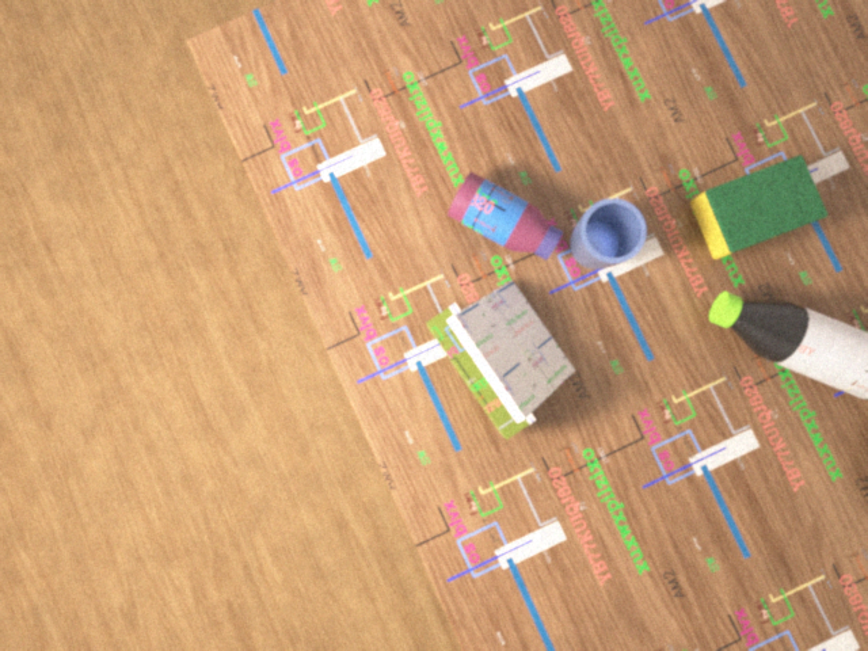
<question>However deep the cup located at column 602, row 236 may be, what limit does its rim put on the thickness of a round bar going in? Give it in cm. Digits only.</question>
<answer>4.8</answer>
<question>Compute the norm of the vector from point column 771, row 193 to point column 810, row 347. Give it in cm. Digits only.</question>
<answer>14.3</answer>
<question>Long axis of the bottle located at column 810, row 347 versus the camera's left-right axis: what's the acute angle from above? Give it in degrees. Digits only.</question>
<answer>22</answer>
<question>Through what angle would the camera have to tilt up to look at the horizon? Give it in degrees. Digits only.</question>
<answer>86</answer>
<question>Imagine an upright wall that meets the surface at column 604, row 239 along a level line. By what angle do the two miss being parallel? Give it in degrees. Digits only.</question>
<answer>90</answer>
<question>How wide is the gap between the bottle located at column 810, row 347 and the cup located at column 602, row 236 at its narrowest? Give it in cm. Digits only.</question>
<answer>9.3</answer>
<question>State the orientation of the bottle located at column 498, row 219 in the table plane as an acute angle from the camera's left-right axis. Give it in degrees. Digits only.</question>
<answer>29</answer>
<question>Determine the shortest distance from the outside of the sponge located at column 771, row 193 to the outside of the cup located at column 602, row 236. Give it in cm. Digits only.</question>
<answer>7.2</answer>
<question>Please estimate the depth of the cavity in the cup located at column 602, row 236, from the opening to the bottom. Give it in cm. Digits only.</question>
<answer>5.3</answer>
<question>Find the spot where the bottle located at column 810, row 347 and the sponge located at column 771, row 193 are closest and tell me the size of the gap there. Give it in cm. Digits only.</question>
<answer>3.5</answer>
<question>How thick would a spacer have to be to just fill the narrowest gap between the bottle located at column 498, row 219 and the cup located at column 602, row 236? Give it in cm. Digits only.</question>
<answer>1.1</answer>
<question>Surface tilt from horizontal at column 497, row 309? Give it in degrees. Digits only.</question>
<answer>44</answer>
